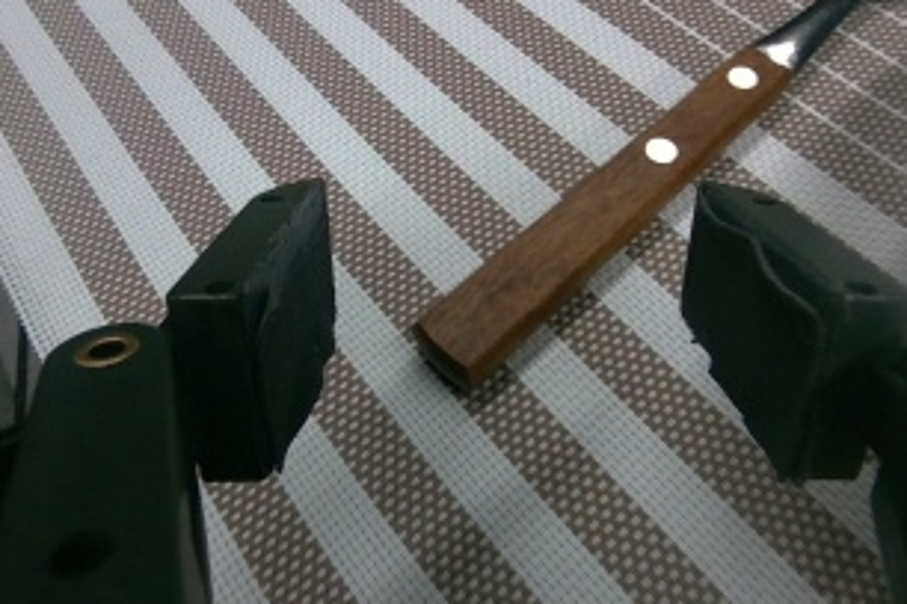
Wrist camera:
To grasp the brown wooden handle at (478, 321), the gripper must open about 1.4 centimeters.
